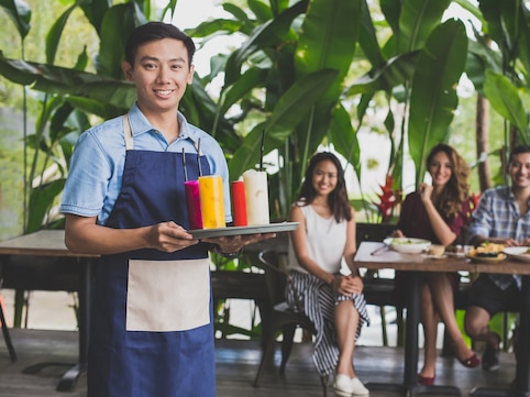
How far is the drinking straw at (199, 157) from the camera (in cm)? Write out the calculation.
Endpoints: (198, 138), (200, 176)
Real span ≈ 8.9 cm
Span in the image = √((200 - 198)² + (176 - 138)²) = 38 px
Focal length ≈ 760 px
Distance from the camera = focal length × real span / span in the image = 760 × 8.9 / 38 = 178.0 cm
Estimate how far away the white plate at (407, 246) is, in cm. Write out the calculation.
Endpoints: (384, 243), (431, 244)
Real span ≈ 21.6 cm
Span in the image = √((431 - 384)² + (244 - 243)²) = 47 px
Distance from the camera = focal length × real span / span in the image = 760 × 21.6 / 47 = 349.3 cm
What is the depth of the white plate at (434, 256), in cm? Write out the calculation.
Endpoints: (423, 256), (447, 256)
Real span ≈ 10.7 cm
Span in the image = 447 - 423 = 24 px
Distance from the camera = focal length × real span / span in the image = 760 × 10.7 / 24 = 338.8 cm
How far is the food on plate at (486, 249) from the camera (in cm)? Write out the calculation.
Endpoints: (468, 253), (504, 254)
Real span ≈ 15.7 cm
Span in the image = √((504 - 468)² + (254 - 253)²) = 36 px
Distance from the camera = focal length × real span / span in the image = 760 × 15.7 / 36 = 331.4 cm
